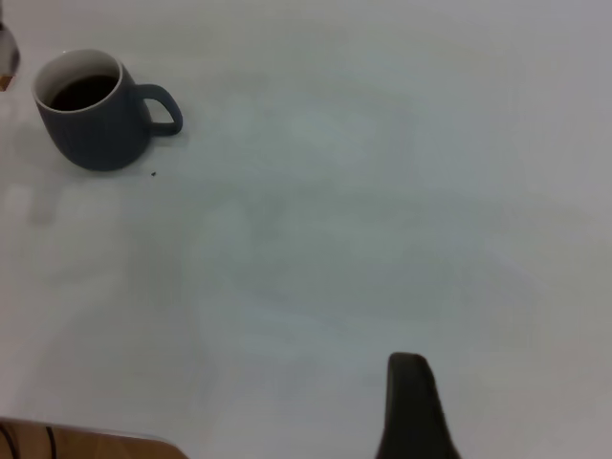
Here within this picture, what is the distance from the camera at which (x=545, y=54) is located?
0.659 meters

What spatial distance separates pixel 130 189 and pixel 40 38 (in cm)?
25.0

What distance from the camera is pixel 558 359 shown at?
1.595 feet

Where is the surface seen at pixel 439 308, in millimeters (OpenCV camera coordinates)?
(121, 65, 510)

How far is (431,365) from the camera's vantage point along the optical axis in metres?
0.485

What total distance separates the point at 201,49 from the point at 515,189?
14.89 inches

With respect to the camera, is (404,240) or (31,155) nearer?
(404,240)

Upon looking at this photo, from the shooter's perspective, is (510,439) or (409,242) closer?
(510,439)

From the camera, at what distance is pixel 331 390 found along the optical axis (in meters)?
0.476

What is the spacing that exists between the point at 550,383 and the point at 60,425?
394 mm

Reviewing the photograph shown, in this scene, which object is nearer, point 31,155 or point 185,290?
point 185,290

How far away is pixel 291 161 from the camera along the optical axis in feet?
1.937

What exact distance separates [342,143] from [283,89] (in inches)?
3.86

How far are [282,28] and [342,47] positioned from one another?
7.6cm

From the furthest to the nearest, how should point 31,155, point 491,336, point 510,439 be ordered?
point 31,155 → point 491,336 → point 510,439

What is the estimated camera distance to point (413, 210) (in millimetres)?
560

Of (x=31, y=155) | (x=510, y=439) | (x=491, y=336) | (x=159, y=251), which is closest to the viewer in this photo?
(x=510, y=439)

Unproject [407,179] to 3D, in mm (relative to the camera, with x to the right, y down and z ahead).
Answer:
(106, -55, 578)

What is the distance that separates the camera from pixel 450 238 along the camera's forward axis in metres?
0.544

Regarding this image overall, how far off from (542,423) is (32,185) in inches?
20.06

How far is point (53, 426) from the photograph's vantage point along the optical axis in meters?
0.467

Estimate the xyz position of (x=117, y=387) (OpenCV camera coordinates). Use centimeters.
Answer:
(-15.0, 12.6, 48.0)

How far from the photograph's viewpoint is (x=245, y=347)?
1.623 feet
